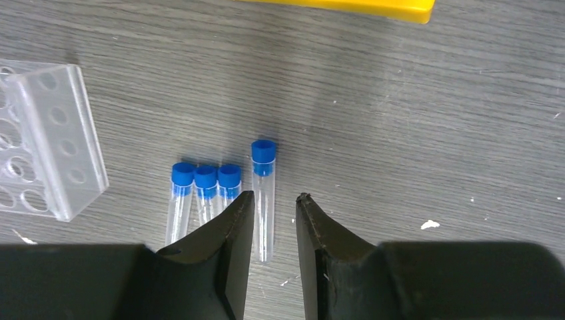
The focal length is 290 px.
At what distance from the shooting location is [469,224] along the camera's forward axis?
0.562 ft

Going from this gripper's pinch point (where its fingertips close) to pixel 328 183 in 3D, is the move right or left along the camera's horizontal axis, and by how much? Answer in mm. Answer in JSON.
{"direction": "right", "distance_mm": 32}

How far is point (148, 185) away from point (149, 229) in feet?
0.118

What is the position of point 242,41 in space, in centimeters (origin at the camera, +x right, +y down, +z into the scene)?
(-1.7, -5.8, 13.6)

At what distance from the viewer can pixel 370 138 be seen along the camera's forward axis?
15.2 cm

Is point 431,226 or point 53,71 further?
point 431,226

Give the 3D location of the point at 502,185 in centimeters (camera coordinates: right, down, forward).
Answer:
(12.4, 1.2, 15.8)

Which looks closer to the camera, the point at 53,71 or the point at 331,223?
the point at 331,223

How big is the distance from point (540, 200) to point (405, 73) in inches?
4.34

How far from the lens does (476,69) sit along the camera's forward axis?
0.434ft

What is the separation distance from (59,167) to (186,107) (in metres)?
0.068

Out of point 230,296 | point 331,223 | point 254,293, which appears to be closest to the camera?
point 230,296

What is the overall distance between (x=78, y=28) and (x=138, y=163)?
75mm

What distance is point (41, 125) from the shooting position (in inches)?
5.08

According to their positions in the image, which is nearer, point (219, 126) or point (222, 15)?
point (222, 15)

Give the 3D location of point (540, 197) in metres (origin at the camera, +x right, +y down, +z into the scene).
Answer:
(0.146, 0.019, 0.159)

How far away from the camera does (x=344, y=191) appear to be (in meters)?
0.169

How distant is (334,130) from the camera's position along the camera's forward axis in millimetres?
152

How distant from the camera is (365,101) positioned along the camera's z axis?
14.4cm

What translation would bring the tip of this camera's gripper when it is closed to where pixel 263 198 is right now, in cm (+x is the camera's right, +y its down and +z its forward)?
(-0.6, 0.2, 1.8)

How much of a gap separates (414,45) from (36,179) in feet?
0.633

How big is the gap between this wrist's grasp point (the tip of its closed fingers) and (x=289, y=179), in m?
0.022

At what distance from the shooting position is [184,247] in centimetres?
7.8

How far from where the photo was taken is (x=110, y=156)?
0.562 feet

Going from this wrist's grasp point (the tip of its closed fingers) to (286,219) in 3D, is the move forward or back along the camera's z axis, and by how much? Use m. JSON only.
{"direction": "forward", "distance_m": 0.032}

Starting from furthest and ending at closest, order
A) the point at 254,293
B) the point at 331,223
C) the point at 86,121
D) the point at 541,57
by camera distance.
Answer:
the point at 254,293 > the point at 86,121 > the point at 541,57 > the point at 331,223

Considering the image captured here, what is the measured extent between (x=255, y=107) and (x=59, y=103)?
3.73 inches
